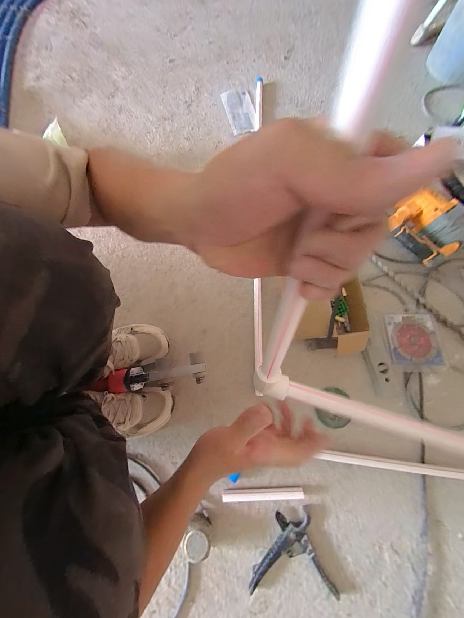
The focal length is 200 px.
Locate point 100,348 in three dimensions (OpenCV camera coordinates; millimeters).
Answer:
(-148, 44, 230)

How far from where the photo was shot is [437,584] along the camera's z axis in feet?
1.422

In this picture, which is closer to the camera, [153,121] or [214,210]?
[214,210]

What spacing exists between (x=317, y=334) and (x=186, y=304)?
361 mm

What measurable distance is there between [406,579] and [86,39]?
189.5 centimetres

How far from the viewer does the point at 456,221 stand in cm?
54.9

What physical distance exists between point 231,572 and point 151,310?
0.626 metres

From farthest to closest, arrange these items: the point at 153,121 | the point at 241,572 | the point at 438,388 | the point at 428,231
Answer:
the point at 153,121 → the point at 428,231 → the point at 438,388 → the point at 241,572

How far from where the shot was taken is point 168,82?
736mm

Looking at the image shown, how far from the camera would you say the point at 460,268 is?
0.599 m

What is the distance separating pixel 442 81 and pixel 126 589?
1488 millimetres

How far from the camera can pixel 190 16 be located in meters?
0.803

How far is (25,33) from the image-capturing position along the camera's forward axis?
783mm

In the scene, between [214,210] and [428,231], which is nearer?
[214,210]

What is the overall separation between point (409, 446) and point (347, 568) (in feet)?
0.962

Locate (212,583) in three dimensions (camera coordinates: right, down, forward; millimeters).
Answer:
(-41, 591, 440)

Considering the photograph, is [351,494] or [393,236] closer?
[351,494]

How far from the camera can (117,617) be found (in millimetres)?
116

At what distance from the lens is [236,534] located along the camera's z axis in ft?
1.514

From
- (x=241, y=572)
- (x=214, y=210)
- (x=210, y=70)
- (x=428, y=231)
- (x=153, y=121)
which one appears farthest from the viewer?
(x=210, y=70)

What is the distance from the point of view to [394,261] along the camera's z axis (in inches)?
24.03

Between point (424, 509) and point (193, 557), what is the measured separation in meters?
0.514

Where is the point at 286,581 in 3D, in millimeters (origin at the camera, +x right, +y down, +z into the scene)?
(117, 586, 439)
